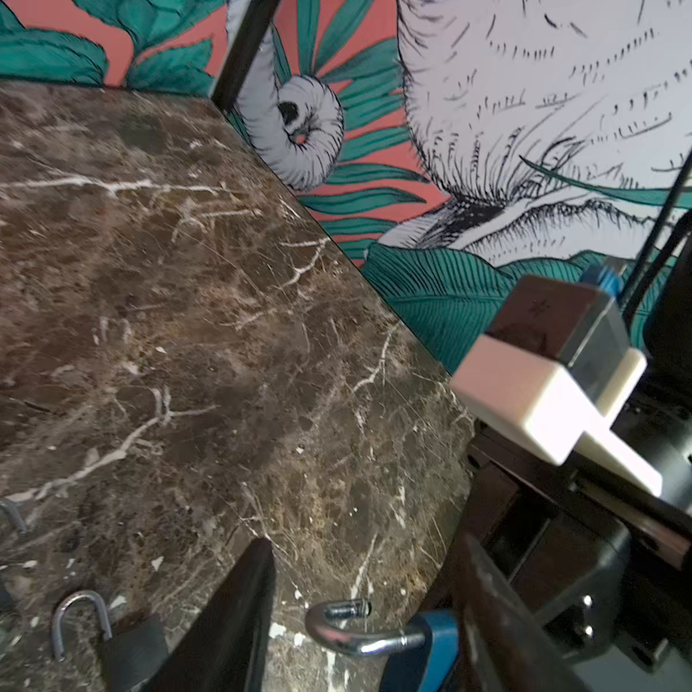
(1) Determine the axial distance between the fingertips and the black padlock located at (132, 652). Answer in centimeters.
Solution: Moving straight along its axis, the tool tip reaches the level of the black padlock located at (132, 652) after 6.6cm.
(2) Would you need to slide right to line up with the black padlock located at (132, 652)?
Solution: No.
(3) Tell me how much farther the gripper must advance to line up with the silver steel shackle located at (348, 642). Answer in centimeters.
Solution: Only counting the approach direction, the silver steel shackle located at (348, 642) is forward of the fingertip plane by 0.6cm.
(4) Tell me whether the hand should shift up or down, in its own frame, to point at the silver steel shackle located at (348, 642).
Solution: For pointing at the silver steel shackle located at (348, 642), the required vertical shift in the end effector's frame is down.
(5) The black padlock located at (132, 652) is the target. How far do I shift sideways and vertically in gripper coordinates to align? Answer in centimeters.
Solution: The in-plane displacement from the gripper axis to the black padlock located at (132, 652) amounts to 13.0cm left and 17.1cm down.
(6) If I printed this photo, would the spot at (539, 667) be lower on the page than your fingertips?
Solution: Yes.
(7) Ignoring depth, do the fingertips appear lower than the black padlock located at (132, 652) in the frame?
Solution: No.
